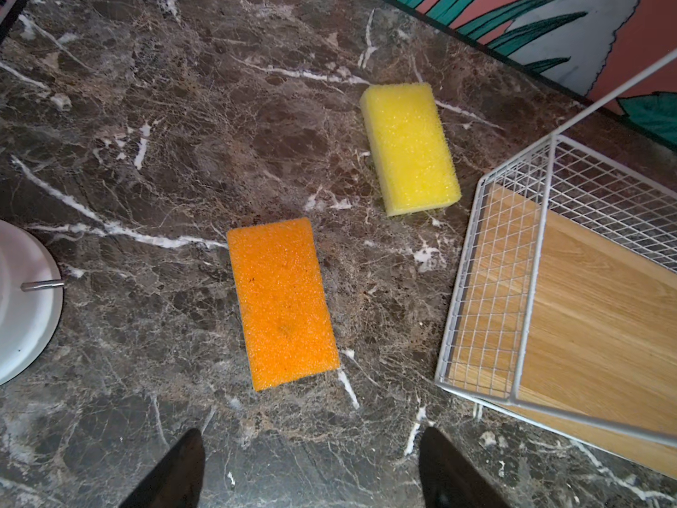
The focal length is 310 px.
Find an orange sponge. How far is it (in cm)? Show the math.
Position in the image: (285, 316)
Edge pixels: (240, 311), (324, 295)
Apparent span = √((324 − 240)² + (311 − 295)²) = 86 px
True span ≈ 6.6 cm
Depth = focal length × true span / apparent span = 310 × 6.6 / 86 = 23.8 cm
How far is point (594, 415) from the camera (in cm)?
28.5
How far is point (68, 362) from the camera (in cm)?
22.4
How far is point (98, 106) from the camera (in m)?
0.260
